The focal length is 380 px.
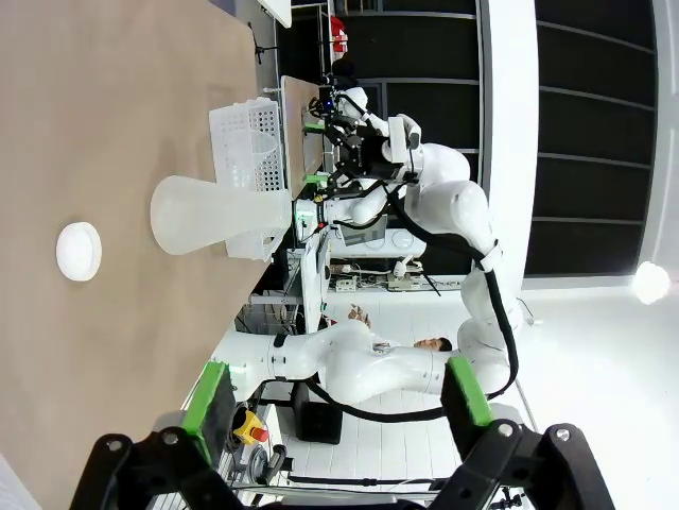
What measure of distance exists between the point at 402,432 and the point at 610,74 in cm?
488.6

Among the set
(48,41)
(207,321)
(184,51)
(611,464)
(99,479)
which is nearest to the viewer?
(99,479)

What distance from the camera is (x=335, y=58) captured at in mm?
3810

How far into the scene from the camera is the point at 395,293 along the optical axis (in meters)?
5.026

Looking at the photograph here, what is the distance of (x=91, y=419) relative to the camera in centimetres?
29.4

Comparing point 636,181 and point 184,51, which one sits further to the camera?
point 636,181

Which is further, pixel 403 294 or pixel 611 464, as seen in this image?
pixel 403 294

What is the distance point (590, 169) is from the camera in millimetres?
4208

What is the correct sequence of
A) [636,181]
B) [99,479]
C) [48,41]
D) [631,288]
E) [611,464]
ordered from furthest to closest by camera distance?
[631,288] > [636,181] > [611,464] > [48,41] > [99,479]

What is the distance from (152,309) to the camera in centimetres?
42.8

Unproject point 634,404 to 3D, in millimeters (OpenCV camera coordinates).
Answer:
(3015, 1443, 2868)

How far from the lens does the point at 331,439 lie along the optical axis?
2855 mm

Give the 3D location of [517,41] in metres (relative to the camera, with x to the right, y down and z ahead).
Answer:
(2.036, -2.502, 3.535)

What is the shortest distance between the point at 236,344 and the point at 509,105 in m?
4.231

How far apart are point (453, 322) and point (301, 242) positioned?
2.938 m

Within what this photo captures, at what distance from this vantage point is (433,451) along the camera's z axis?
283.4cm

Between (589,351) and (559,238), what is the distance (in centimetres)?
168.7

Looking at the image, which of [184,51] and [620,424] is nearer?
[184,51]

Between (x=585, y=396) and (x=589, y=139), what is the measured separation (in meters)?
3.156

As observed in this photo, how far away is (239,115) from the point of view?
58.0 centimetres

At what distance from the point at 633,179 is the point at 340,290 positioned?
14.837 ft

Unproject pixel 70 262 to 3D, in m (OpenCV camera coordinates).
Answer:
(-0.232, 0.001, 0.277)

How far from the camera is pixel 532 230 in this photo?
4.661m
